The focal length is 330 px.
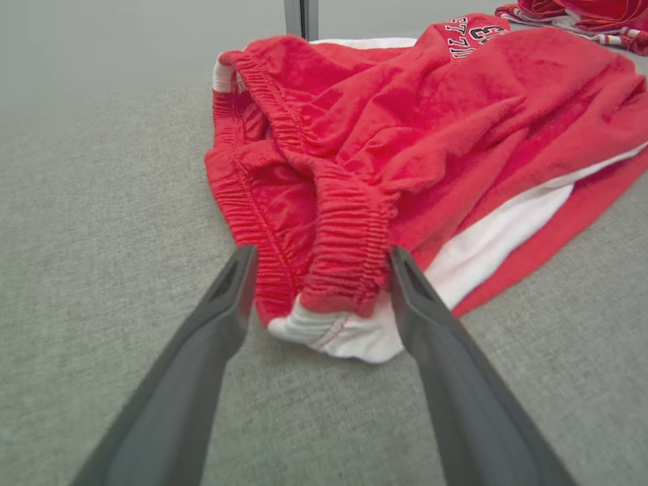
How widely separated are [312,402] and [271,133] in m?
0.135

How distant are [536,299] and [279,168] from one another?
0.128 meters

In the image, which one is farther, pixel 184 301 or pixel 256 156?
pixel 256 156

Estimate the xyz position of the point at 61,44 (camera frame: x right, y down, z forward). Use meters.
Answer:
(-0.414, -0.313, 0.498)

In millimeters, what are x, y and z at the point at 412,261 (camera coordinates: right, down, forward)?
(26, 5, 95)

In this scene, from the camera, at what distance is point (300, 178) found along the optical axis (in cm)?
16.1

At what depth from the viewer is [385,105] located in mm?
181

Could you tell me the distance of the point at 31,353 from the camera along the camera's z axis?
11.9cm

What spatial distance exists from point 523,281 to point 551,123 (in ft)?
0.325

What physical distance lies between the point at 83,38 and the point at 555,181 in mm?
672

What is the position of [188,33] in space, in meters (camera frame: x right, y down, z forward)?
(-0.231, -0.358, 0.548)

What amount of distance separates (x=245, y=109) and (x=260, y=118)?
1.5 centimetres

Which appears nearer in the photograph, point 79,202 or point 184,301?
point 184,301

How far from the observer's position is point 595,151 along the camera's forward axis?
160 mm

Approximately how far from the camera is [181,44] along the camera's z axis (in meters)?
0.555

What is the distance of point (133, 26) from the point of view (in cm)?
51.5

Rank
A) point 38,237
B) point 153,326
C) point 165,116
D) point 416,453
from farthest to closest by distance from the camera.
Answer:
point 165,116 → point 38,237 → point 153,326 → point 416,453

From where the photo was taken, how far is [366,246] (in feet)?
0.362

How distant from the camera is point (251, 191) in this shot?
157 mm

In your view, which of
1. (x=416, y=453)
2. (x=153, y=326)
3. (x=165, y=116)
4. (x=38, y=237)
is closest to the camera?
(x=416, y=453)

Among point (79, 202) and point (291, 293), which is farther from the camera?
point (79, 202)

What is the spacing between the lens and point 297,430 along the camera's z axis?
4.16 inches

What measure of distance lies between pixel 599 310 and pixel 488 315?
47 millimetres
